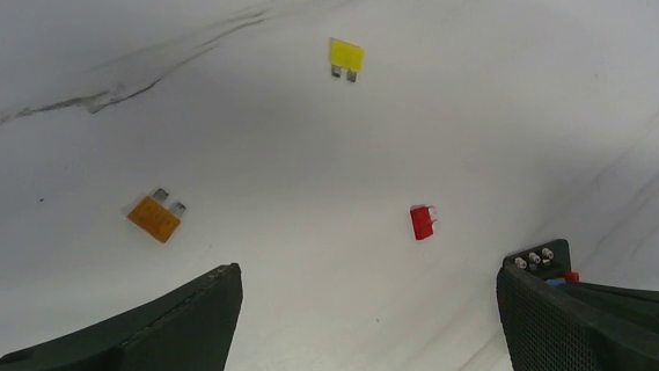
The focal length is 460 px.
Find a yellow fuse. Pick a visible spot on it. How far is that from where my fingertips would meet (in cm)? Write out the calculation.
Where the fingertips would meet: at (349, 270), depth ~ 15.0 cm
Yellow fuse: at (346, 56), depth ~ 25.0 cm
Ahead = object depth - fingertip depth = 25.0 - 15.0 = 10.0 cm
Right of the fingertips ~ -0.6 cm
Down from the fingertips ~ -10.6 cm
Total distance = sqrt(ahead**2 + right**2 + down**2) = sqrt(10.0**2 + (-0.6)**2 + (-10.6)**2) = 14.6 cm
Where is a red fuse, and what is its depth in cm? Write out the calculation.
Position in the image: (420, 213)
Edges: (419, 205), (426, 237)
Size in the image = sqrt((426 - 419)**2 + (237 - 205)**2) = 33 px
Actual size ~ 2.0 cm
Depth = focal length * actual size / size in the image = 460 * 2.0 / 33 = 27.9 cm
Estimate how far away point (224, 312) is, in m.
0.138
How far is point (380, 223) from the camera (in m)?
0.262
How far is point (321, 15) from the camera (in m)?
0.242
